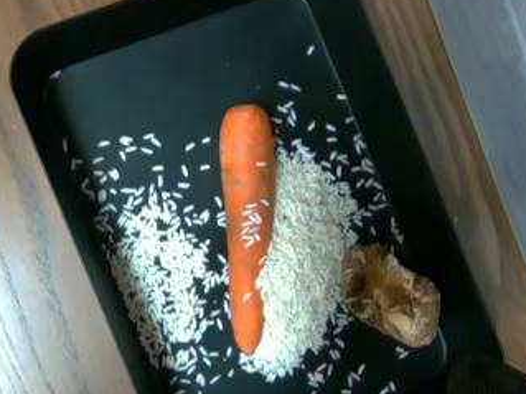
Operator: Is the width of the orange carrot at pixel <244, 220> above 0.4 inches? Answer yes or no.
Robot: Yes
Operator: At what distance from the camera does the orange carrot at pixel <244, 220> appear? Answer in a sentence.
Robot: The range from the camera to the orange carrot at pixel <244, 220> is 29 centimeters.
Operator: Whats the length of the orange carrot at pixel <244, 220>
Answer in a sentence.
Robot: The estimate for the length of the orange carrot at pixel <244, 220> is 14 centimeters.
